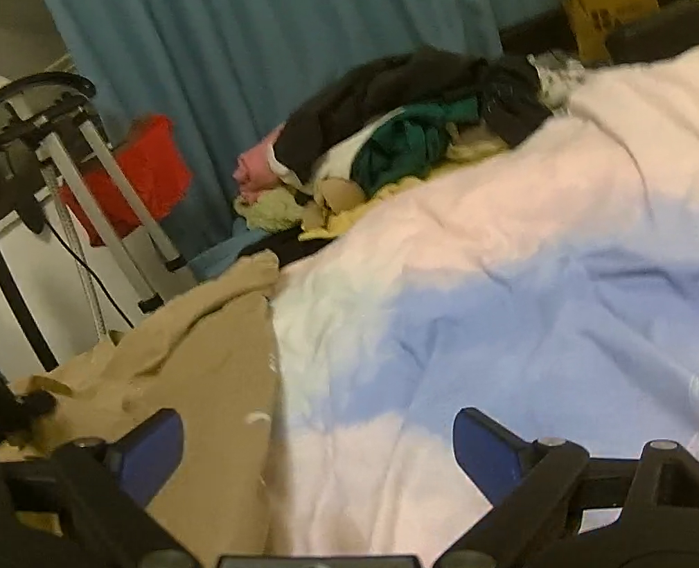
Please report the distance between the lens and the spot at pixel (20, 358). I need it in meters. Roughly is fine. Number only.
1.59
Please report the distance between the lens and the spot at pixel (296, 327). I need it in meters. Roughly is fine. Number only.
0.39
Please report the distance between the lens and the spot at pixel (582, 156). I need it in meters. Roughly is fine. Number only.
0.40
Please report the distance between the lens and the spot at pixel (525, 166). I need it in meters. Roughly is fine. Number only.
0.43
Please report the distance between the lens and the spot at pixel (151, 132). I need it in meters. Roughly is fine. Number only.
1.01
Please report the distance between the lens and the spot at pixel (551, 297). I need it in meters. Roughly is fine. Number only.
0.30
